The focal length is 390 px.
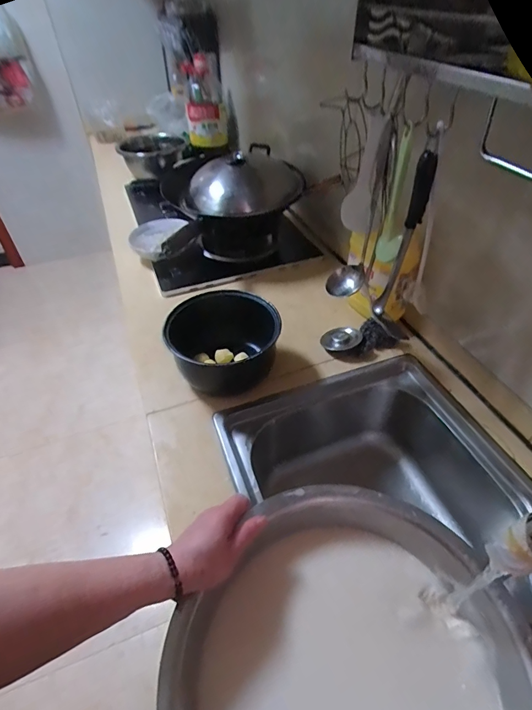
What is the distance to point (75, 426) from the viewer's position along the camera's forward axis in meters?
1.70

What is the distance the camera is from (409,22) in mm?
549

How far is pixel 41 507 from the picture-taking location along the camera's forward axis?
1429 millimetres

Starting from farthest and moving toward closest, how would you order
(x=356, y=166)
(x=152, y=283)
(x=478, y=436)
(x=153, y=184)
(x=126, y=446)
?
1. (x=126, y=446)
2. (x=153, y=184)
3. (x=152, y=283)
4. (x=478, y=436)
5. (x=356, y=166)

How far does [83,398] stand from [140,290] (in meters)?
0.97

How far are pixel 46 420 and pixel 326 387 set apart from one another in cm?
148.7

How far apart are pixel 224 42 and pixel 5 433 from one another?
1840 millimetres

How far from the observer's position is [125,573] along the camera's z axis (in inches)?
13.80

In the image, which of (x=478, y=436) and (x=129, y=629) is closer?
(x=478, y=436)

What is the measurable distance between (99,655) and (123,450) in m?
0.66

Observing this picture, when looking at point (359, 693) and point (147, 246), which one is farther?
point (147, 246)

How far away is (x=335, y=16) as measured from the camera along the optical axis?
1.26 meters

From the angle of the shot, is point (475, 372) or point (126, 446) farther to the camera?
point (126, 446)

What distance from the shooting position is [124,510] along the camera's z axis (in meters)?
1.34

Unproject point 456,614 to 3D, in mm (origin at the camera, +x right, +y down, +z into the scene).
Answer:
(209, 285, 434)

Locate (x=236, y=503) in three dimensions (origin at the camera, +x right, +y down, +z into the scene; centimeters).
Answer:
(-3.3, 16.6, 44.2)

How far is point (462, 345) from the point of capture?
31.34 inches

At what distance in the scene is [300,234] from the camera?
42.14 inches

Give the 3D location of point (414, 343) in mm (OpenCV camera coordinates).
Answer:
(311, -25, 825)

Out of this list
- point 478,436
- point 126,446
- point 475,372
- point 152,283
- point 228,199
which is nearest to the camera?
point 478,436

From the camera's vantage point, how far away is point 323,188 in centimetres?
95.9

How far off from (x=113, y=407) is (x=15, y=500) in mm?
495

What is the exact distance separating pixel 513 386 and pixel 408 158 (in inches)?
15.51
